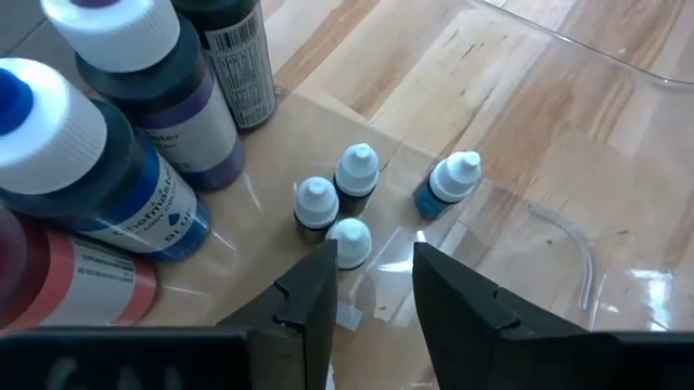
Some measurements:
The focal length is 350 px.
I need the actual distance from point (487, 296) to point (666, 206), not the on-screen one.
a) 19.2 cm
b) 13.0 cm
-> a) 19.2 cm
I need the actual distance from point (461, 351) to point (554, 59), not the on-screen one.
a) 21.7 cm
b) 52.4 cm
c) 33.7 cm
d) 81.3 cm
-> a) 21.7 cm
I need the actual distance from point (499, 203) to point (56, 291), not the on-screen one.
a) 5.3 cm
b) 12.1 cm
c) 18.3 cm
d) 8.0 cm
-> c) 18.3 cm
